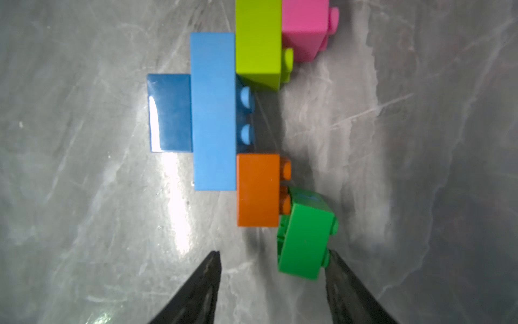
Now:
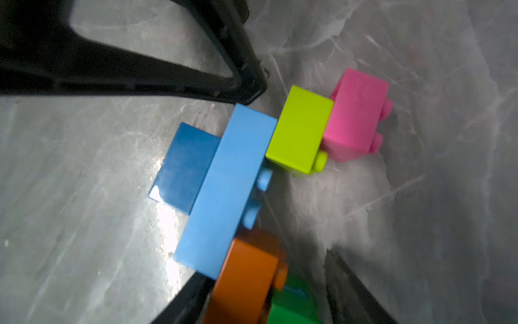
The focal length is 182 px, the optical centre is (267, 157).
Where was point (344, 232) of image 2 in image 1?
[327, 140]
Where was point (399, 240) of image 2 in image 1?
[375, 150]
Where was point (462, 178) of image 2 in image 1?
[447, 100]
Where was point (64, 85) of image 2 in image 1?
moved
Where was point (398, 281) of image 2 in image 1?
[367, 183]
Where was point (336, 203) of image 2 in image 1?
[324, 112]
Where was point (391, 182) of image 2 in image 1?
[380, 97]
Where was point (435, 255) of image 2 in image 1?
[404, 165]
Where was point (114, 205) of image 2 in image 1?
[116, 98]
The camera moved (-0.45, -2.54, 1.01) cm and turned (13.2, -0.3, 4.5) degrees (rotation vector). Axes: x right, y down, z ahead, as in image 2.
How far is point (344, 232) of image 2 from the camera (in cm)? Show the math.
In image 1: (327, 140)
Lens distortion: small
Corrected for the turn = (327, 140) rotated by (-13.2, 0.3, -4.5) degrees = (328, 177)
Shift in y = 177 − 232 = -55 px
Pixels from centre = 177 − 157 = 20 px
Depth = (focal length × move down − pixels from centre × move ahead) ÷ shift = (182 × (-2.54) − 20 × 1.01) ÷ (-55) = (-462.28 − 20.2) ÷ (-55) = -482.48 ÷ (-55) = 8.8 cm
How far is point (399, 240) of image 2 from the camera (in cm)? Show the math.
In image 1: (375, 150)
Lens distortion: small
Corrected for the turn = (375, 150) rotated by (-13.2, 0.3, -4.5) degrees = (378, 184)
Shift in y = 184 − 240 = -56 px
Pixels from centre = 184 − 157 = 27 px
Depth = (focal length × move down − pixels from centre × move ahead) ÷ shift = (182 × (-2.54) − 27 × 1.01) ÷ (-56) = (-462.28 − 27.27) ÷ (-56) = -489.55 ÷ (-56) = 8.7 cm
